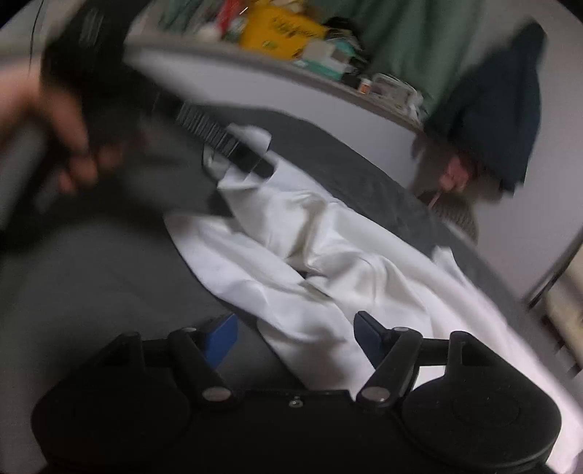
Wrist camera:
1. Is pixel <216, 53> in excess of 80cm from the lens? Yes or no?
No
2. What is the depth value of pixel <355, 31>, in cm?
About 104.8cm.
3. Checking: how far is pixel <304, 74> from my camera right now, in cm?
I'd say 69.1cm.
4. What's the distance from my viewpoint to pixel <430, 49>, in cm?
It's about 88.7cm away.
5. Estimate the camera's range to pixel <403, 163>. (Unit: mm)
It's about 1303mm away.
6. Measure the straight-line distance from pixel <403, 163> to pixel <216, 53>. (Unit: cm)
Around 108.9cm, point to point.
